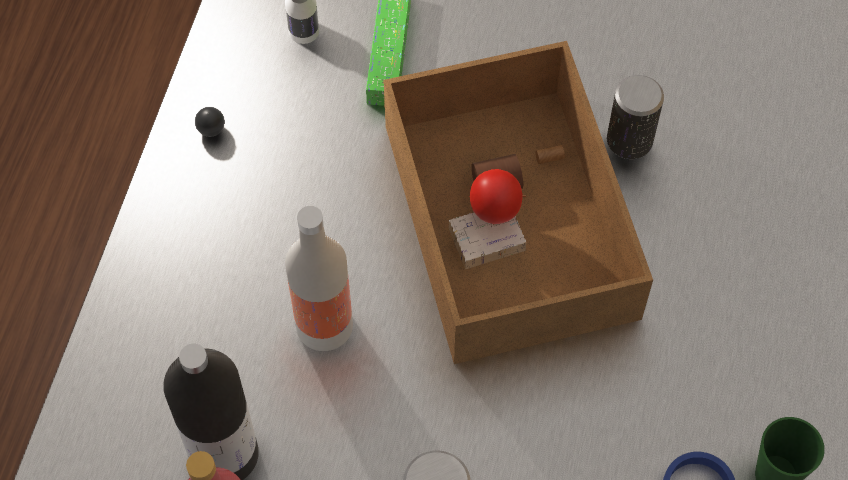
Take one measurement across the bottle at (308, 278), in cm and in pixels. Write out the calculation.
True size: about 7.2 cm
Opposite edges: (288, 281), (347, 275)
Apparent size = sqrt((347 - 288)^2 + (281 - 275)^2) = 59 px
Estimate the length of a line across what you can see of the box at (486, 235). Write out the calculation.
True size: about 8.9 cm
Opposite edges: (456, 245), (518, 225)
Apparent size = sqrt((518 - 456)^2 + (245 - 225)^2) = 65 px
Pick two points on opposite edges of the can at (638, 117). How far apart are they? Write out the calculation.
True size: about 6.4 cm
Opposite edges: (611, 111), (657, 122)
Apparent size = sqrt((657 - 611)^2 + (122 - 111)^2) = 47 px
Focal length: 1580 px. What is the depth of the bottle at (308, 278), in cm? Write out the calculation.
Distance = focal length * true size / apparent size = 1580 * 7.2 / 59 = 192.8 cm
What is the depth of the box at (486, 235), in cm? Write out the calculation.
Distance = focal length * true size / apparent size = 1580 * 8.9 / 65 = 216.3 cm
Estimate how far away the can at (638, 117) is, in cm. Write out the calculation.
Distance = focal length * true size / apparent size = 1580 * 6.4 / 47 = 215.1 cm
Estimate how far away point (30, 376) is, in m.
2.795
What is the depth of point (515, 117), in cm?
225.8
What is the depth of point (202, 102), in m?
2.274
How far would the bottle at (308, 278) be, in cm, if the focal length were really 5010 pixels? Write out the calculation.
Distance = focal length * true size / apparent size = 5010 * 7.2 / 59 = 611.4 cm
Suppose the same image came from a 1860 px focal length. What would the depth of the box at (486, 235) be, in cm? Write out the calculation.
Distance = focal length * true size / apparent size = 1860 * 8.9 / 65 = 254.7 cm
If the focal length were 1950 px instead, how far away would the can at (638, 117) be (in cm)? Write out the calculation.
Distance = focal length * true size / apparent size = 1950 * 6.4 / 47 = 265.5 cm
